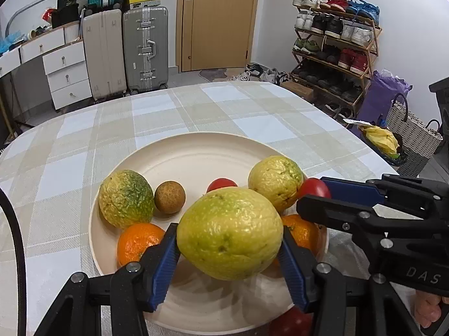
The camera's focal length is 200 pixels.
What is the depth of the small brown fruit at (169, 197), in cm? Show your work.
True size ≈ 3.6 cm
Edges: (168, 180), (172, 216)
Size in the image = √((172 − 168)² + (216 − 180)²) = 36 px
Depth = focal length × true size / size in the image = 200 × 3.6 / 36 = 20.0 cm
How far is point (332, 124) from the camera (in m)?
0.420
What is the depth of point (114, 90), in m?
1.460
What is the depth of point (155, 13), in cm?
111.6
